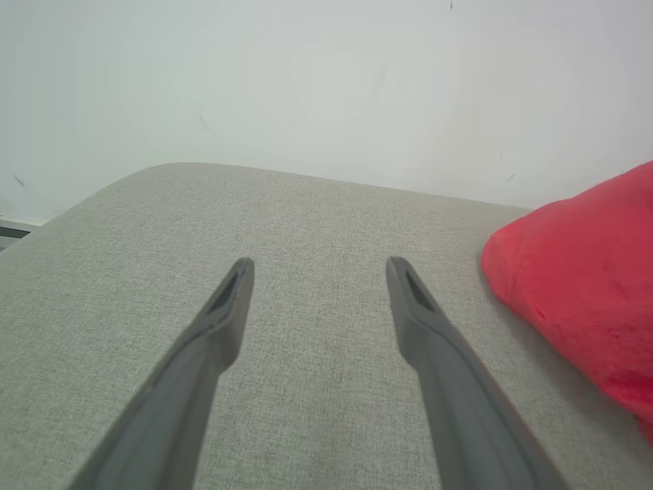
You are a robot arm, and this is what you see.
Input: How much depth separates the spot at pixel (574, 246) from the spot at pixel (73, 235)? Tell me briefly.
Output: Around 2.9 inches deeper.
Input: please estimate depth for the spot at pixel (174, 309)
Tell me briefly.
Output: 9.1 inches.
Input: Camera-to-spot at pixel (615, 101) range? Answer in a sentence.
Output: It's 21.4 inches away.
Input: How far from the spot at pixel (183, 243) is the spot at pixel (174, 309)? Tell me briefly.
Output: About 3.3 inches, straight-line.
